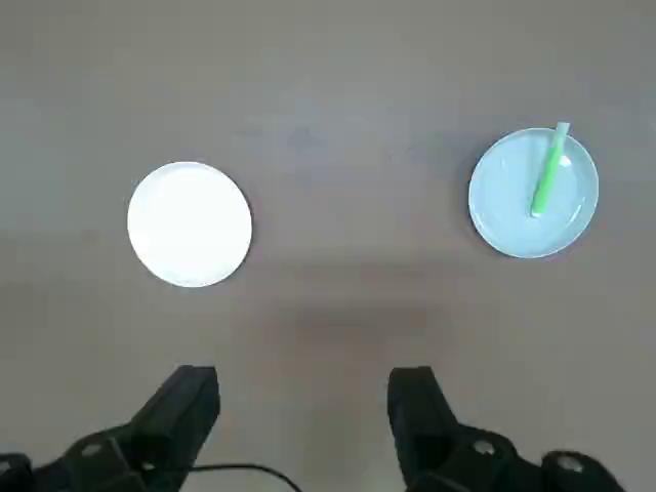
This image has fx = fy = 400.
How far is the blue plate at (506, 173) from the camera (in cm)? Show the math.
Actual span ≈ 18.6 cm
Edges: (533, 128), (533, 257)
Apparent span = 257 − 128 = 129 px
Depth = focal length × actual span / apparent span = 400 × 18.6 / 129 = 57.7 cm
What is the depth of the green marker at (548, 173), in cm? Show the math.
Actual span ≈ 13.4 cm
Edges: (535, 216), (564, 122)
Apparent span = √((564 − 535)² + (216 − 122)²) = 98 px
Depth = focal length × actual span / apparent span = 400 × 13.4 / 98 = 54.7 cm
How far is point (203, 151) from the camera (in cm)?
58.0
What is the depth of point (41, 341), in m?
0.625
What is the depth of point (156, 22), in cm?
55.5
